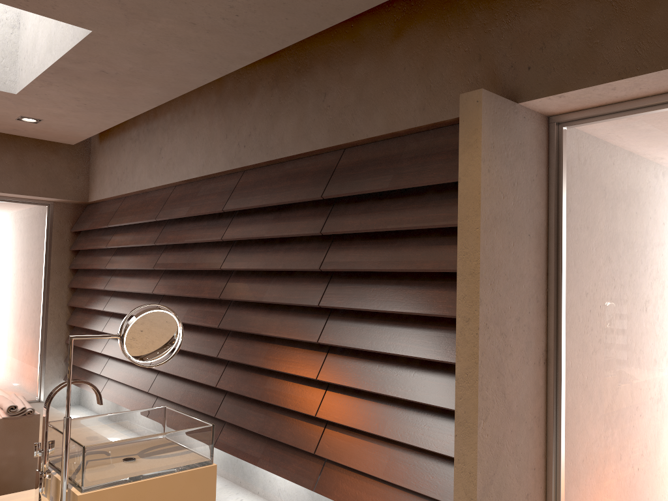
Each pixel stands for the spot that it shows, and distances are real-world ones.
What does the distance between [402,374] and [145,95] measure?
103 inches

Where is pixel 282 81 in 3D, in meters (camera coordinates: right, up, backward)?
(-0.31, 1.02, -3.48)

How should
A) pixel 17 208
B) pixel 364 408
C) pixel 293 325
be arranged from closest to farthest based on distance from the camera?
pixel 364 408 → pixel 293 325 → pixel 17 208

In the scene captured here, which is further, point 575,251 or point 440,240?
point 440,240

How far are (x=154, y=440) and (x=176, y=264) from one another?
8.63 feet

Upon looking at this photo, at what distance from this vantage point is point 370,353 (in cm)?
284

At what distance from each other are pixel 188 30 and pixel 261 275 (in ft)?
4.72

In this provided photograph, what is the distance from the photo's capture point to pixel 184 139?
4.37 meters

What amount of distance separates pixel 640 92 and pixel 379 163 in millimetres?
1163

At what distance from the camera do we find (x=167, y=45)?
3.07 meters

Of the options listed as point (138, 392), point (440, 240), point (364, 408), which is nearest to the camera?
point (440, 240)

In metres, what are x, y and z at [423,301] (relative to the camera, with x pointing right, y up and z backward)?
(0.39, -0.22, -2.53)

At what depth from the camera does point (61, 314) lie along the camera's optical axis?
5.87 m

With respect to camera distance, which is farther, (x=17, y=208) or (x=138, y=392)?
(x=17, y=208)

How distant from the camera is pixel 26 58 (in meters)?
3.83

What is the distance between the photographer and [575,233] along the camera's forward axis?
238 cm

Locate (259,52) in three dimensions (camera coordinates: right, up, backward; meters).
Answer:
(-0.40, 1.07, -3.13)

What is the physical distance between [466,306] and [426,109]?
3.27 ft

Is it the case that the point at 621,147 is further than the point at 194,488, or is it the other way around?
the point at 621,147

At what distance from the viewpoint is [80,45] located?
311cm

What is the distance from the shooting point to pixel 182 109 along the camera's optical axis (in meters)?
4.42

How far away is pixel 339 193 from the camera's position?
2.93 meters

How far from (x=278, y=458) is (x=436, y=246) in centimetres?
159
